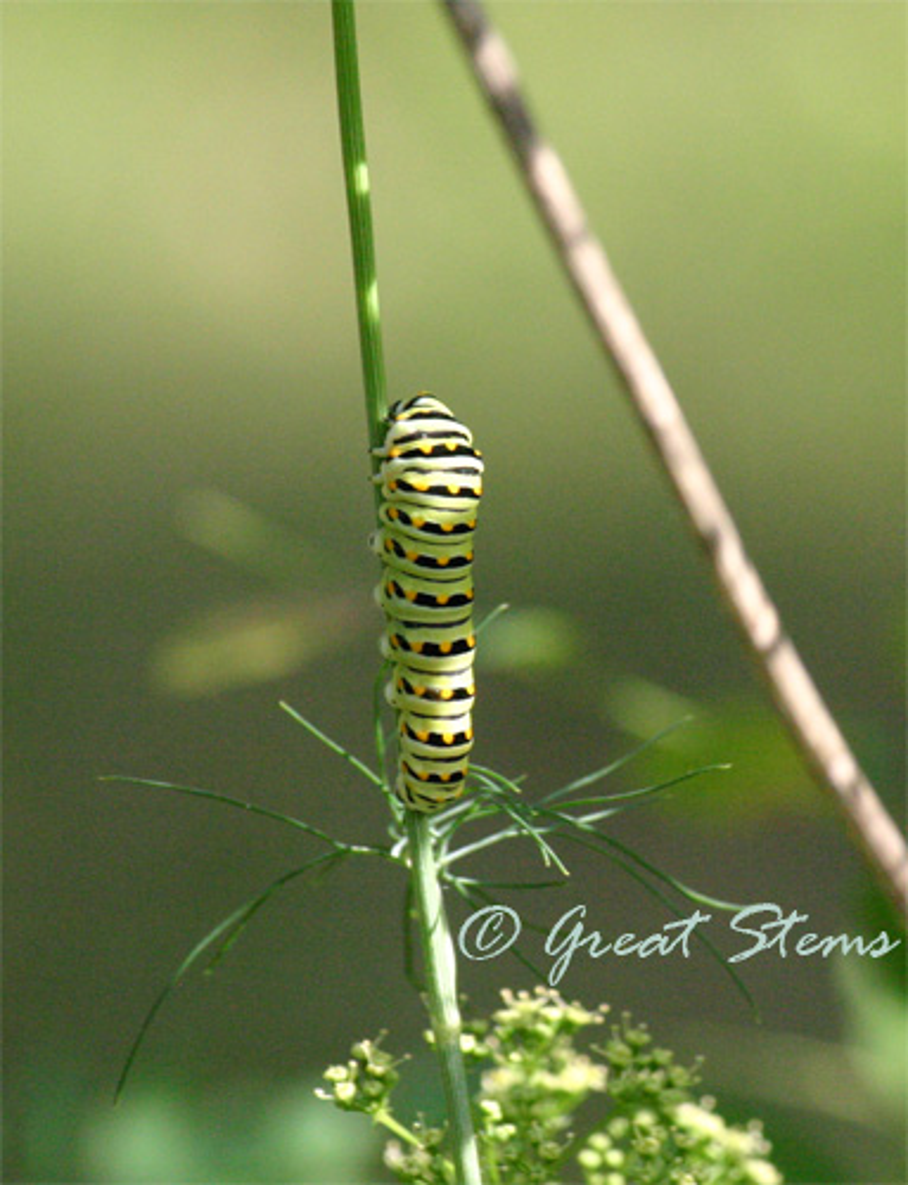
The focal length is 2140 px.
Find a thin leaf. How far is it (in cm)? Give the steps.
Pixel: (202, 949)
Opposite edges: (114, 1100), (330, 852)
Span in pixels = √((330 − 114)² + (1100 − 852)²) = 329 px
Actual span ≈ 3.3 cm
Distance from the camera = focal length × actual span ÷ span in pixels = 2140 × 3.3 ÷ 329 = 21.5 cm
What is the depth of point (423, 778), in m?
0.202
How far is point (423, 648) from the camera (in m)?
0.210
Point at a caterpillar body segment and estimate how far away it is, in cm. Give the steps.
Pixel: (427, 593)
Opposite edges: (423, 394), (432, 806)
Span in pixels = √((432 − 423)² + (806 − 394)²) = 412 px
Actual span ≈ 4.0 cm
Distance from the camera = focal length × actual span ÷ span in pixels = 2140 × 4.0 ÷ 412 = 20.8 cm
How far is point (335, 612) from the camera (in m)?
0.286
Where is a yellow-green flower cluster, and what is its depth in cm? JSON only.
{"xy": [361, 1079], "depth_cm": 21.8}
